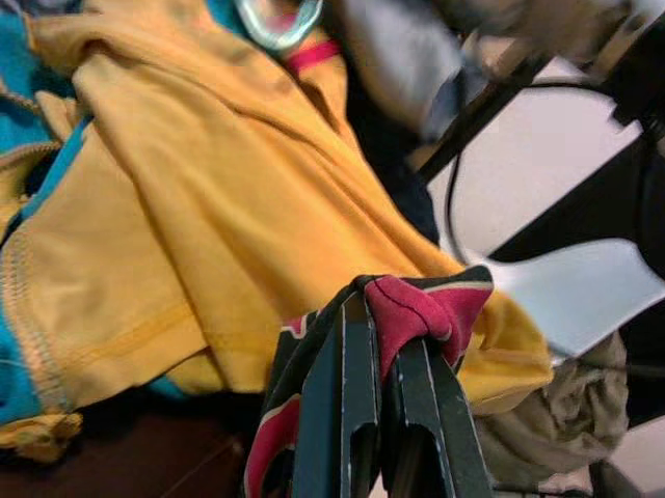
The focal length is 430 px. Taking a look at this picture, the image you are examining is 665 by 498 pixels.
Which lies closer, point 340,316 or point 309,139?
point 340,316

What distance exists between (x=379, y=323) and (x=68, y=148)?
151 millimetres

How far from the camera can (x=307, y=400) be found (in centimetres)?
7.2

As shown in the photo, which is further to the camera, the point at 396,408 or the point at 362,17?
the point at 362,17

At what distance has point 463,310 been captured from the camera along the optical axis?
0.304 ft

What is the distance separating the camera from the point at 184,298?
160mm

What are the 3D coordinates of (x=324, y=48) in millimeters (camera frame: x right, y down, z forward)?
(-6, -121, 256)

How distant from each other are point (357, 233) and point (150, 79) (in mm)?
123

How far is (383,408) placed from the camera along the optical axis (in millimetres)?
77

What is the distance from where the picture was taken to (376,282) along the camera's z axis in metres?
0.10

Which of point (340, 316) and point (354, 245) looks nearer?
point (340, 316)

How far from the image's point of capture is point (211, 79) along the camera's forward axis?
206 millimetres

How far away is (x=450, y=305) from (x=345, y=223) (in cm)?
13.3

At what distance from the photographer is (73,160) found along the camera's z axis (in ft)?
0.54

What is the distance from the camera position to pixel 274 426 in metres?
0.09

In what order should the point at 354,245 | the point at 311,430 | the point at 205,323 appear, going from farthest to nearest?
the point at 354,245 → the point at 205,323 → the point at 311,430

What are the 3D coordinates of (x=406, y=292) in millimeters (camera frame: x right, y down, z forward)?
(15, 9, 90)

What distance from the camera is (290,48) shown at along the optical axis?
245 millimetres

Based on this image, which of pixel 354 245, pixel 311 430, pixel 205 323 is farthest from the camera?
pixel 354 245

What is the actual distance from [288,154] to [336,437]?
0.17 metres

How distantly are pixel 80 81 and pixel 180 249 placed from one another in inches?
3.73

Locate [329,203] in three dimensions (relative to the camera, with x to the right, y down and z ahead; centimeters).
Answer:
(-0.3, -2.3, 21.9)
